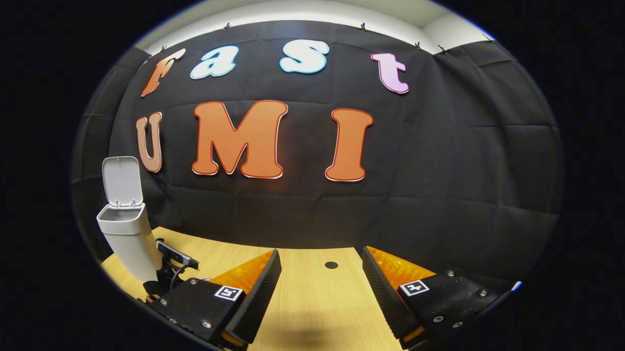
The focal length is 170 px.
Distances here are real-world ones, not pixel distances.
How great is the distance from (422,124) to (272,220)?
2.775ft

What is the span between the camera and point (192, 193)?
566 mm

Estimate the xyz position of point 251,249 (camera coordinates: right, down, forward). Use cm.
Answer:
(-27.9, 38.1, 65.6)

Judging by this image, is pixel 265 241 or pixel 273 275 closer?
pixel 273 275

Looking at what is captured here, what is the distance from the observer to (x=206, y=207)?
1.941ft

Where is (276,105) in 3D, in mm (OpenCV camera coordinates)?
(-128, -286, 539)

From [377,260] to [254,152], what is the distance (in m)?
0.543

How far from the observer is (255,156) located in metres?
0.561

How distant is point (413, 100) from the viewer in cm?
62.6

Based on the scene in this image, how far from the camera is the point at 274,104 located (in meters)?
0.537

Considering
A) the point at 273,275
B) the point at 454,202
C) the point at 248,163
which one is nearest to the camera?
the point at 273,275

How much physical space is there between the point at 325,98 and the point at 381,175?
42.2cm

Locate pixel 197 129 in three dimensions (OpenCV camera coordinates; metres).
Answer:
(-0.440, -0.201, 0.507)

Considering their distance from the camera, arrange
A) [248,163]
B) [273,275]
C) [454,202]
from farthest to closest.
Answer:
[454,202], [248,163], [273,275]

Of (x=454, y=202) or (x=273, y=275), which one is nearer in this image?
(x=273, y=275)

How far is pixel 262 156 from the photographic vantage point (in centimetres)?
56.6

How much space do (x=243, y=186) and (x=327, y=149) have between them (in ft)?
1.145

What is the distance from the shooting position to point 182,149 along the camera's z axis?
51.3cm

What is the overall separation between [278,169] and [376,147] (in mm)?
394

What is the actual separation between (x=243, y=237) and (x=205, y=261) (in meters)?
0.224

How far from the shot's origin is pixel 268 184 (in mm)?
600

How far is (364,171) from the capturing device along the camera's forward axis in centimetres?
64.3

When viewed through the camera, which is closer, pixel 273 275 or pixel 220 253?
pixel 273 275
